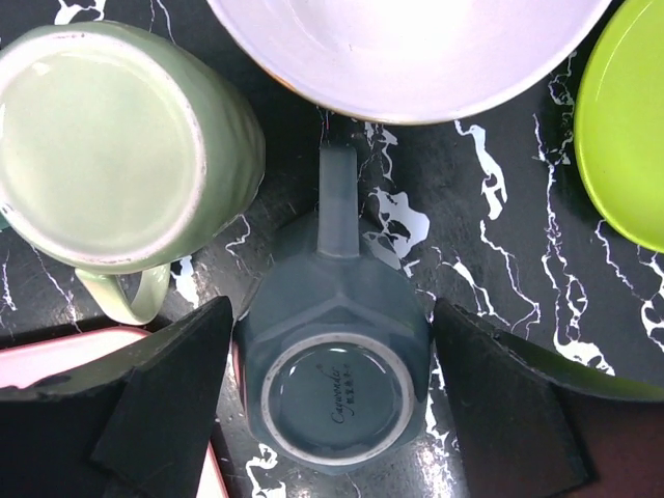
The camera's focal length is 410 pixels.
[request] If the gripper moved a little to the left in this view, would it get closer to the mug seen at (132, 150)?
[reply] yes
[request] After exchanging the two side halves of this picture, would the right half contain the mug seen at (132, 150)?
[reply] yes
